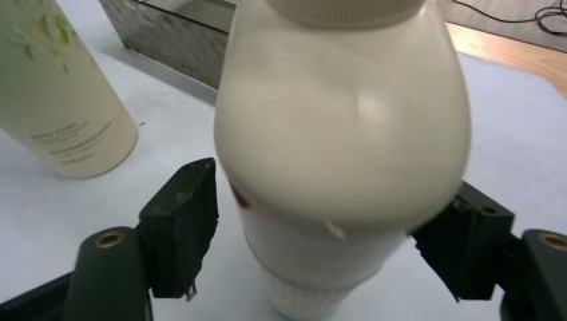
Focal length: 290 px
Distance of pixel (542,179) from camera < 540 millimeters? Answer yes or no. yes
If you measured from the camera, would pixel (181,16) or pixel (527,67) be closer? pixel (181,16)
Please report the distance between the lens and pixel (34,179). roughly 252 millimeters
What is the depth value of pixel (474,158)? roughly 254 millimeters
